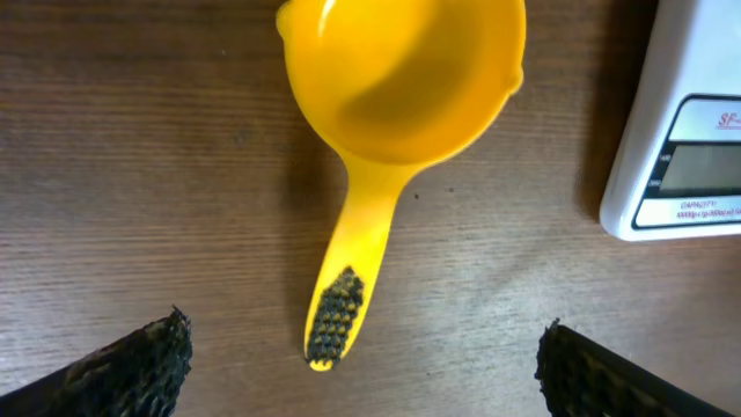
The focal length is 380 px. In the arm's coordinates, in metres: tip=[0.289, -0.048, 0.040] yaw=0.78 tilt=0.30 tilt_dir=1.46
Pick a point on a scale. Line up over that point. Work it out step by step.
Scale: at (673, 192)
Where the gripper would land: (343, 277)
Error right in the image ~ 0.137 m
Error up in the image ~ 0.025 m
Image right, in the arm's axes = (cos(yaw), sin(yaw)) = (cos(0.78), sin(0.78)) = (0.711, 0.703)
Image up, in the arm's axes = (-sin(yaw), cos(yaw)) = (-0.703, 0.711)
Move = error right * image right + error up * image up = 0.137 * (0.711, 0.703) + 0.025 * (-0.703, 0.711) = (0.080, 0.114) m
Target = tip + move = (0.289, -0.048) + (0.080, 0.114) = (0.369, 0.066) m
Distance to move = sqrt(0.080**2 + 0.114**2) = 0.139 m
Lined up before moving (within 0.02 m)? 0.139 >= 0.02, so no
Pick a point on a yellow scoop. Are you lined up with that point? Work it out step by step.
Yellow scoop: at (405, 70)
Where the gripper would land: (343, 277)
Error right in the image ~ 0.024 m
Error up in the image ~ 0.069 m
Image right, in the arm's axes = (cos(yaw), sin(yaw)) = (cos(0.78), sin(0.78)) = (0.711, 0.703)
Image up, in the arm's axes = (-sin(yaw), cos(yaw)) = (-0.703, 0.711)
Move = error right * image right + error up * image up = 0.024 * (0.711, 0.703) + 0.069 * (-0.703, 0.711) = (-0.031, 0.066) m
Target = tip + move = (0.289, -0.048) + (-0.031, 0.066) = (0.258, 0.018) m
Distance to move = sqrt((-0.031)**2 + 0.066**2) = 0.073 m
Lined up (within 0.02 m)? 0.073 >= 0.02, so no
